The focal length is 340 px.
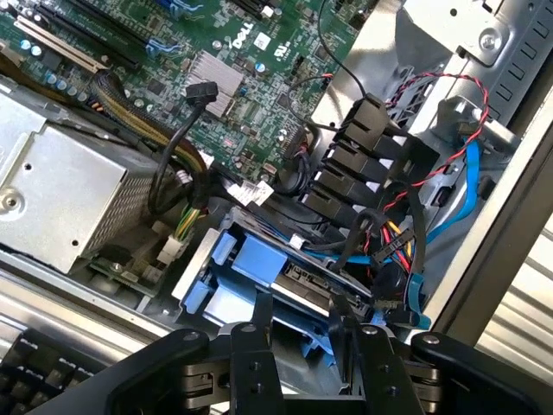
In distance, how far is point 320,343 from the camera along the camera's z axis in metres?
0.223

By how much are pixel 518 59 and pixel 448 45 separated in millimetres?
60

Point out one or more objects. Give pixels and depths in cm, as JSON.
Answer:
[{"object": "power supply", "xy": [68, 194], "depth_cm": 16.8}, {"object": "disk", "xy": [318, 277], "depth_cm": 21.0}, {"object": "motherboard", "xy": [173, 51], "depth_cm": 30.7}]

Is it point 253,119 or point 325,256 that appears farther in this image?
point 253,119

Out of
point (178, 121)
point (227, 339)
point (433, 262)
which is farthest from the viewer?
point (178, 121)

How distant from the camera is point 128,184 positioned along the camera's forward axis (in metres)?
0.186

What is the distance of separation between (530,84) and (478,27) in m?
0.062

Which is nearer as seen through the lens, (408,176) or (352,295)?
(352,295)

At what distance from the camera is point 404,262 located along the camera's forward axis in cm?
17.0

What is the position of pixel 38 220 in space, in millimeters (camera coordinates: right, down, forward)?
(-118, 4, 168)

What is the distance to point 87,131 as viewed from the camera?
21.2 centimetres

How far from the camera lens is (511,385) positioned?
0.267 ft

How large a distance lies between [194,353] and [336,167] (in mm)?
197

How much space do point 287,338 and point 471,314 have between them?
0.407 ft

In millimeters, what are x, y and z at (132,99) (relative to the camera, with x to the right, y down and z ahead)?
(-130, -101, 306)

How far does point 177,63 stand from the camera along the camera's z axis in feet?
1.012

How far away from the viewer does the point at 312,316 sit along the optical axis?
24.3 centimetres

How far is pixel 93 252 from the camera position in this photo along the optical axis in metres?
0.196
